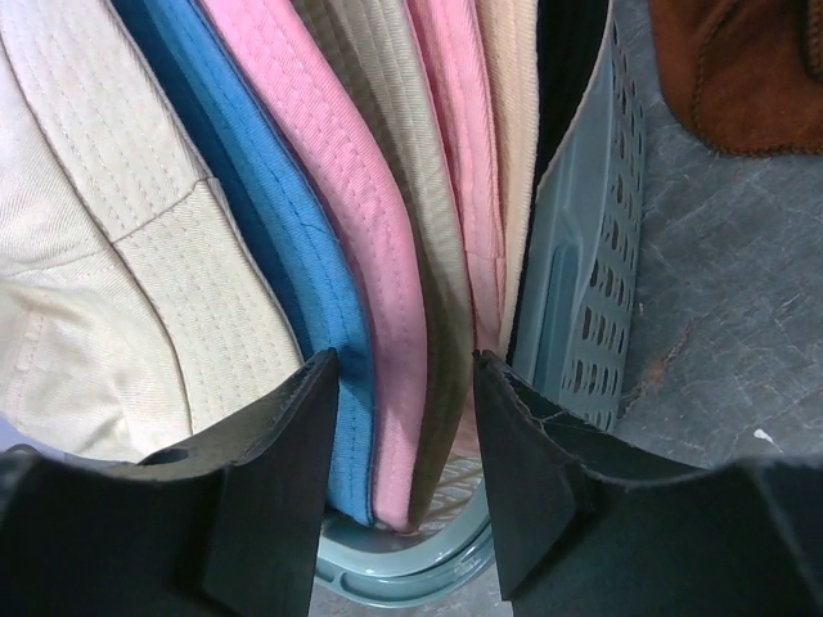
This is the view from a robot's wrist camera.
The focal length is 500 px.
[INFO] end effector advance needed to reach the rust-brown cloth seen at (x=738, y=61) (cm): 19
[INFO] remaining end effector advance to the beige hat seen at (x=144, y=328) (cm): 2
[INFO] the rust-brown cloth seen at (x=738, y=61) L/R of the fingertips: right
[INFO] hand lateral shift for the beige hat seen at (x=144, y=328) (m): left by 0.09
